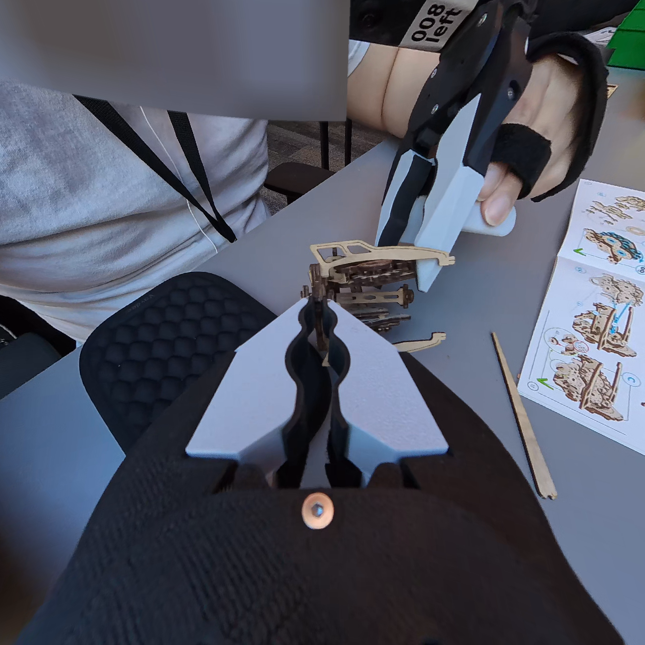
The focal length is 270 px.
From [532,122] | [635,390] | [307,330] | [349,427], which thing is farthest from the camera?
[635,390]

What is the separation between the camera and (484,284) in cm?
23.4

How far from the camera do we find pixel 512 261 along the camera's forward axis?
24.8 cm

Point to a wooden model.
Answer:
(363, 289)

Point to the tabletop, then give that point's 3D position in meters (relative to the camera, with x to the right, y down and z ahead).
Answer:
[471, 314], at (0.120, -0.007, 0.218)

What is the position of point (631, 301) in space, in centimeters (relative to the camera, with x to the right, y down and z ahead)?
(24.2, -1.6, 21.2)

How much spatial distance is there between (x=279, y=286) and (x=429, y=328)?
0.133 m

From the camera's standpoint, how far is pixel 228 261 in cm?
26.8

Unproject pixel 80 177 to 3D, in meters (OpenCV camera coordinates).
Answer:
(-0.196, -0.118, 0.219)

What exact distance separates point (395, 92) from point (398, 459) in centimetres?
42.8

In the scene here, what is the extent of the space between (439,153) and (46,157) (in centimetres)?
27.8

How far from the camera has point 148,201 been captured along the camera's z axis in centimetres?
26.2

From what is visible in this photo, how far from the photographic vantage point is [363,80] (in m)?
0.352

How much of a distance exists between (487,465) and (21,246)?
344 millimetres

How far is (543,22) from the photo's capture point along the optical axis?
681 mm

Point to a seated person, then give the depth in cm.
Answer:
[104, 195], 23.5 cm

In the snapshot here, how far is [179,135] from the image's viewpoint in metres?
0.248

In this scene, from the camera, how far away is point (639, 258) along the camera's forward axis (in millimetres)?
233

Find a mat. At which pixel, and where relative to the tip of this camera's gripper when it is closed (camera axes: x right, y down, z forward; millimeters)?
(167, 335), offset (-113, 23, 48)

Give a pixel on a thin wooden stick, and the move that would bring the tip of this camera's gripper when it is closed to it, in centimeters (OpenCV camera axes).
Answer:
(520, 415), offset (12.5, 7.1, 1.6)

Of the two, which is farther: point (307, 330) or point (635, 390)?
point (635, 390)

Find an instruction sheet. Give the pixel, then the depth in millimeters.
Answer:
(593,314), 209 millimeters

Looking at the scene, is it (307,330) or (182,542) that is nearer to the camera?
(182,542)
